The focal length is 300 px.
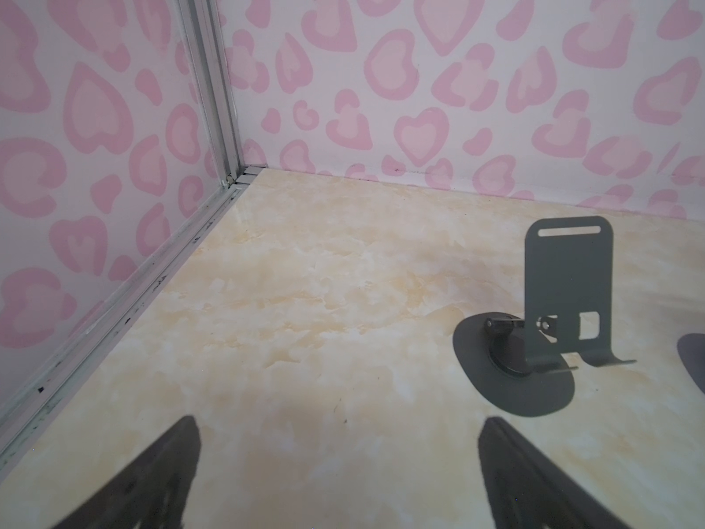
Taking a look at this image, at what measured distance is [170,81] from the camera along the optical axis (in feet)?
1.153

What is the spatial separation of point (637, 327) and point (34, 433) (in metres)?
0.462

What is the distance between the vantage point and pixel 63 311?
267 mm

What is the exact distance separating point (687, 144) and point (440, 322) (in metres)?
0.397

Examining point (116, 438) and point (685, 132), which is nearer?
point (116, 438)

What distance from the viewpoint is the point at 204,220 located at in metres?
0.363

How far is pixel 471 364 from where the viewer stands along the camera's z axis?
23.2 cm

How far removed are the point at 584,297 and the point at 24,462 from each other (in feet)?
1.142

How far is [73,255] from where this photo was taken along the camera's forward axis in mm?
269

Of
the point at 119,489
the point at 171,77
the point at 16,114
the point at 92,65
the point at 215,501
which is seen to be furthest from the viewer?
the point at 171,77

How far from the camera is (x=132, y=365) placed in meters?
0.214

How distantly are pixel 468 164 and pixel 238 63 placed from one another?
34.9 centimetres

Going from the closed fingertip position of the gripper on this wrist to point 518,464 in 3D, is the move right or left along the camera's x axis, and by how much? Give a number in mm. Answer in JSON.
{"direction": "right", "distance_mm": 48}

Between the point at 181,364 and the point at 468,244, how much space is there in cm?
30.2

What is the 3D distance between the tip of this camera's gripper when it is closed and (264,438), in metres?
0.119

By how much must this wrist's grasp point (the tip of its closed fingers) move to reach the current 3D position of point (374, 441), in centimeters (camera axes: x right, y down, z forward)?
(1.9, 5.5, 9.6)

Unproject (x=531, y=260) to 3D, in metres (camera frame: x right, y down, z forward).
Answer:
(0.103, -0.002, 0.176)

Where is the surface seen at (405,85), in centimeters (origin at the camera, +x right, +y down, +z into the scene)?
(6.7, -21.7, 38.9)

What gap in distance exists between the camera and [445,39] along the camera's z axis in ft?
1.162

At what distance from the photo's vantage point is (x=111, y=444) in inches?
6.99

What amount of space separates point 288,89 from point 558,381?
1.429ft

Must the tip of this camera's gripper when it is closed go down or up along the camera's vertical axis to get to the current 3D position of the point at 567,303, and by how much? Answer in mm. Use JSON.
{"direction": "up", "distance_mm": 29}

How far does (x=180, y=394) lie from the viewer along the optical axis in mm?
202

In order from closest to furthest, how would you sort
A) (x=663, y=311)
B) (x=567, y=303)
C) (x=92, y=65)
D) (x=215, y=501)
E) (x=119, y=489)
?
(x=119, y=489) → (x=215, y=501) → (x=567, y=303) → (x=92, y=65) → (x=663, y=311)

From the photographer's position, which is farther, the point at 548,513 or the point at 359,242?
the point at 359,242

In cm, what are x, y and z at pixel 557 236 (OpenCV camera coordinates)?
(11.9, -1.5, 17.9)

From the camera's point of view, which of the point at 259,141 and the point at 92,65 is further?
the point at 259,141
